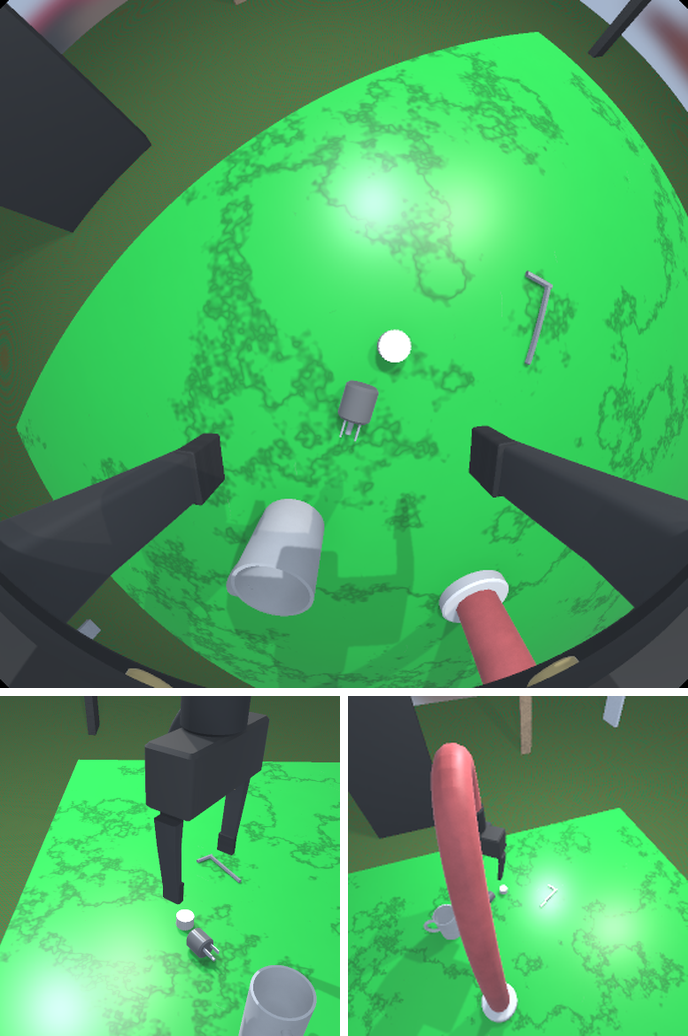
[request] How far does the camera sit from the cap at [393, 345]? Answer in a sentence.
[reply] It's about 244 mm away.
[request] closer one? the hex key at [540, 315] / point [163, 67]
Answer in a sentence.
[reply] The hex key at [540, 315] is in front.
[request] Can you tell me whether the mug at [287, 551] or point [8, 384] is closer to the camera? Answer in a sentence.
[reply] The mug at [287, 551] is in front.
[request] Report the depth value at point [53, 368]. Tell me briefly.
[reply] Maybe 273 mm.
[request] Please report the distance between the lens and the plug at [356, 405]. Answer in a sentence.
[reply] The plug at [356, 405] sits about 230 mm away.
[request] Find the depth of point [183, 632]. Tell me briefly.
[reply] 277 mm, roughly.
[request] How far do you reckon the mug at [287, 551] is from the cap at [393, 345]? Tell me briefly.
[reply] Around 186 mm, point to point.
